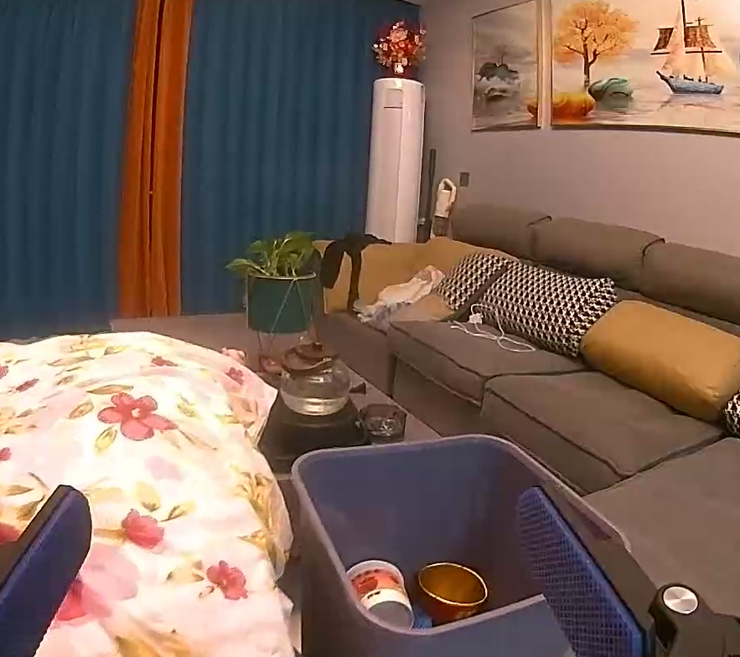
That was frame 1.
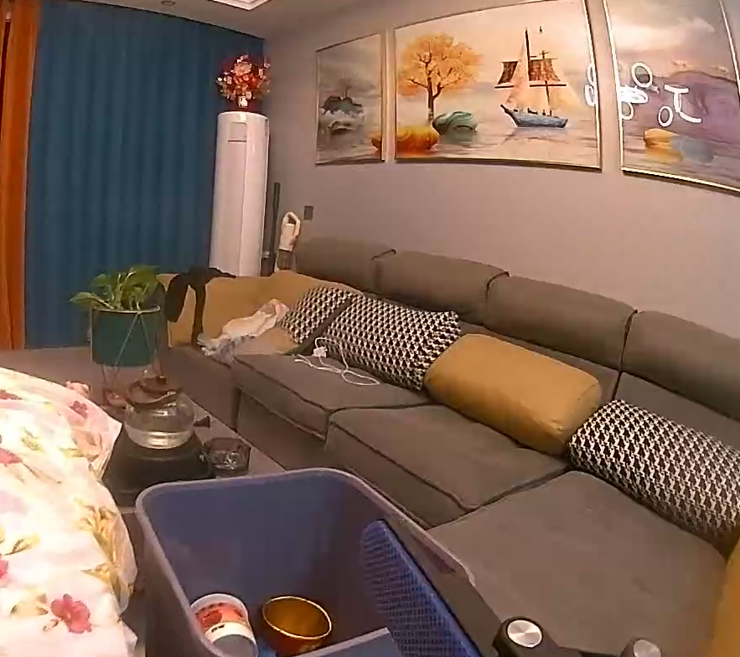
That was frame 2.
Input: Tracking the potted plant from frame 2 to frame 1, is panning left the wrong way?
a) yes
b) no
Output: a)
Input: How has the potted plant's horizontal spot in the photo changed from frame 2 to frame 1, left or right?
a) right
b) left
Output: a)
